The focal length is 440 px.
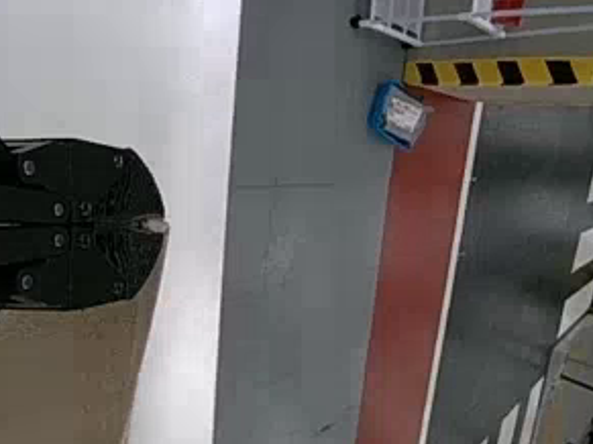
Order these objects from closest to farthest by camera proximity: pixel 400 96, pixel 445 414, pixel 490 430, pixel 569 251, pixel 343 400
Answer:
pixel 400 96, pixel 343 400, pixel 445 414, pixel 490 430, pixel 569 251

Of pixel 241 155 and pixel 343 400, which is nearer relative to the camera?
pixel 241 155

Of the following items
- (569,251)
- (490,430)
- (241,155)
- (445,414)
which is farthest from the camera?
(569,251)

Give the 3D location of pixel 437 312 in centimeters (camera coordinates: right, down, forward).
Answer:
(93.5, 60.1, 289.4)

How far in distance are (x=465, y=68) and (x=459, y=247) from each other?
4.668 ft

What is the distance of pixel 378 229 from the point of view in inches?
86.13

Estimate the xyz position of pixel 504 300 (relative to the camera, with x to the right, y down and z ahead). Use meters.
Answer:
(1.869, 0.704, 3.887)

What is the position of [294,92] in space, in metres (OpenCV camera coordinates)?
(-0.005, -0.474, 1.617)

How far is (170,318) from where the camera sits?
0.492 m

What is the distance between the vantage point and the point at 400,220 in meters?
2.331

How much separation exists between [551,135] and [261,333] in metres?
3.493

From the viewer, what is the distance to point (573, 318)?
6372 millimetres

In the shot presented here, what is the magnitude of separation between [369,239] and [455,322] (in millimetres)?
1438

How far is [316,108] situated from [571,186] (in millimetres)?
4275

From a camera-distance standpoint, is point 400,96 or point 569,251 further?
point 569,251

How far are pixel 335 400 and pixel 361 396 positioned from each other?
0.255m

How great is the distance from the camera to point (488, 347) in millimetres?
3836

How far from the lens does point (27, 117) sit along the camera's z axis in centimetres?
36.4

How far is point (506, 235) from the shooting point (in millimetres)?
3571

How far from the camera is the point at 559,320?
5.725m

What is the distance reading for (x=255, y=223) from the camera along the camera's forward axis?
1.613m

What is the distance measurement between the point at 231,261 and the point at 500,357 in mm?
3599

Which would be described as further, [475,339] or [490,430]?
[490,430]
